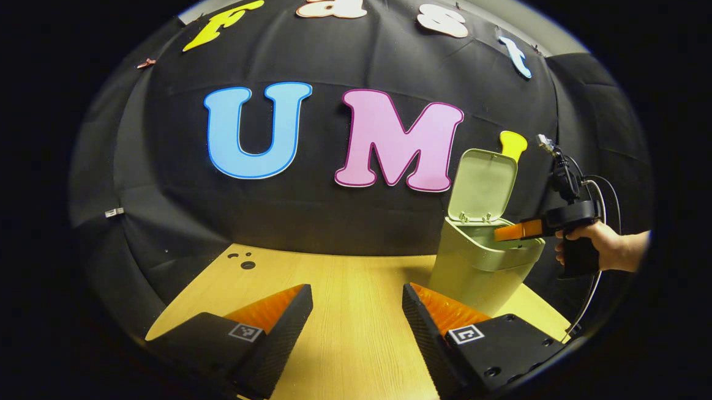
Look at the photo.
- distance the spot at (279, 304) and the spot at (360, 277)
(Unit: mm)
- about 509 millimeters
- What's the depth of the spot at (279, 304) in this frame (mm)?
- about 103 millimeters
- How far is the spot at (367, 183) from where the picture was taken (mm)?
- about 534 millimeters
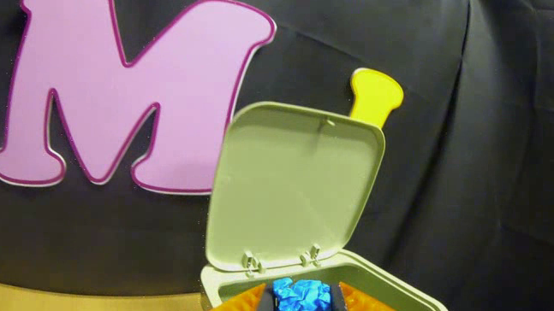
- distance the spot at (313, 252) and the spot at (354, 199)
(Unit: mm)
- about 89 millimeters
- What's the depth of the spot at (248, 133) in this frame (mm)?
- about 225 millimeters
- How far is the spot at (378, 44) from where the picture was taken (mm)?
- about 452 millimeters
